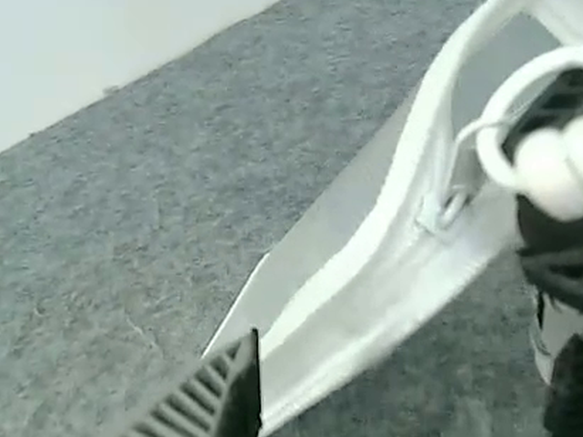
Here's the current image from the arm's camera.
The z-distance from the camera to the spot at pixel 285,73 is 0.42 metres.
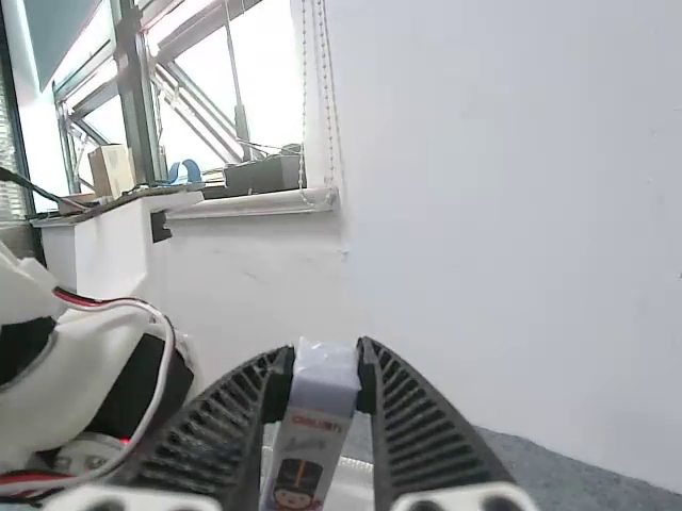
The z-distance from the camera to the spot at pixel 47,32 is 1.79 metres.
